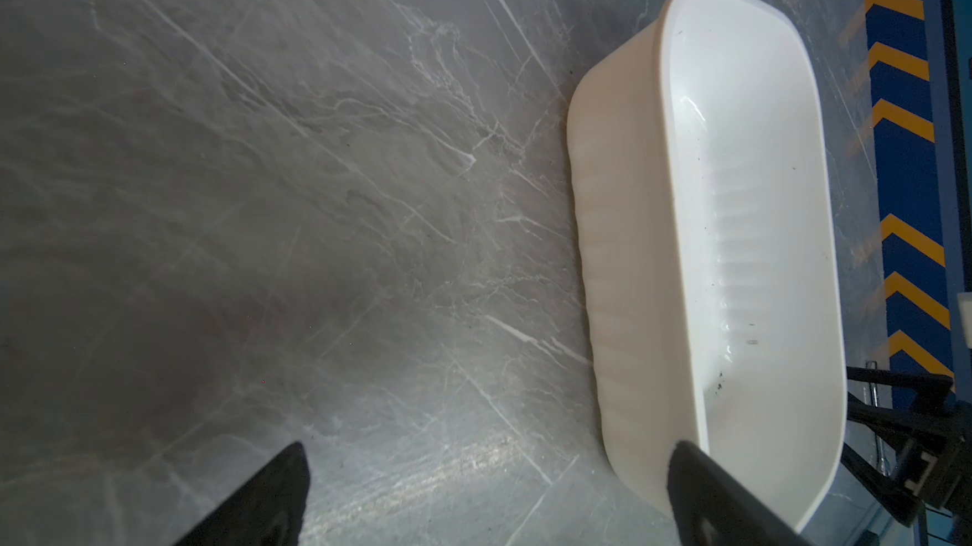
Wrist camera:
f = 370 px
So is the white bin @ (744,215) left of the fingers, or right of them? The white bin @ (744,215)? right.
